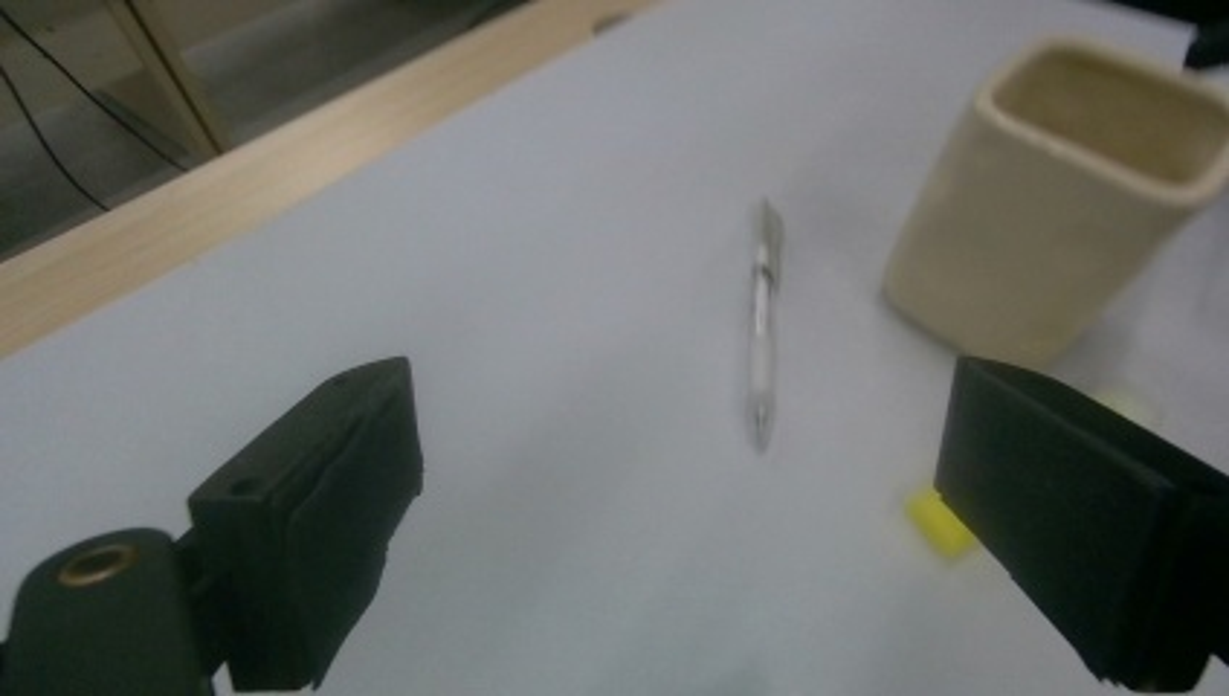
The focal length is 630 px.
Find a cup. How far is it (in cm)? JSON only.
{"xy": [1082, 163], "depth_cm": 20.3}
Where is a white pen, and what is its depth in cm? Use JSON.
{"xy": [769, 236], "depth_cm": 32.2}
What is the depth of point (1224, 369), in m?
0.29
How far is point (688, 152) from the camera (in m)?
0.37
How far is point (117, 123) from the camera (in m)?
1.40
